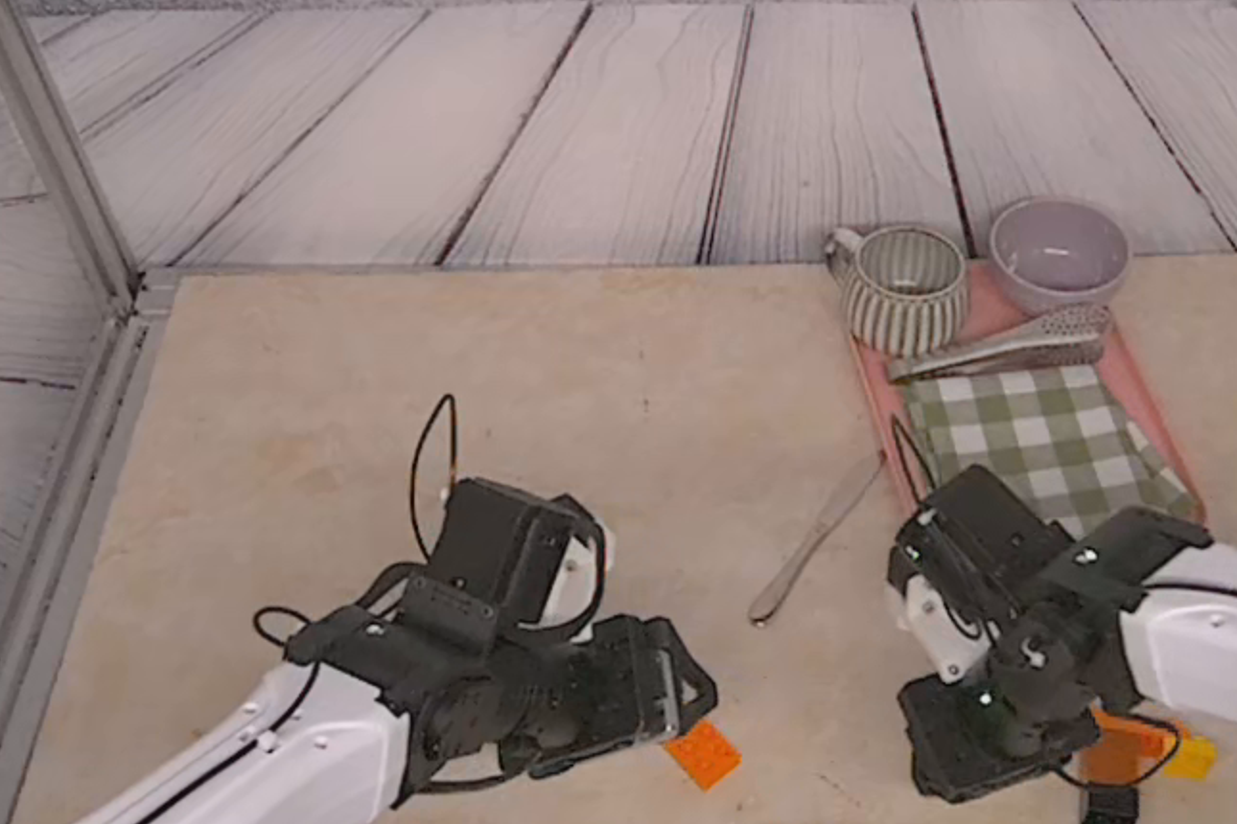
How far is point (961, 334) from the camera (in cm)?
115.7
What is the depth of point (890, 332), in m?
1.13
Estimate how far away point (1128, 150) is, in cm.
118.5
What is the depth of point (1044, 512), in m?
1.06
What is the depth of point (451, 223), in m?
1.24
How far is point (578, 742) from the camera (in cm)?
77.0
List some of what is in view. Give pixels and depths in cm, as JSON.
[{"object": "pink tray", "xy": [992, 322], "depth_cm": 118.6}, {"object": "metal tongs", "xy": [1040, 342], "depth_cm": 113.0}, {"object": "purple bowl", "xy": [1051, 255], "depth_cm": 120.5}, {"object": "ribbed grey cup", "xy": [906, 288], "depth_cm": 112.9}]
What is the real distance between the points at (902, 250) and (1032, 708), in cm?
52.8
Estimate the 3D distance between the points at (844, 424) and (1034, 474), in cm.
15.1
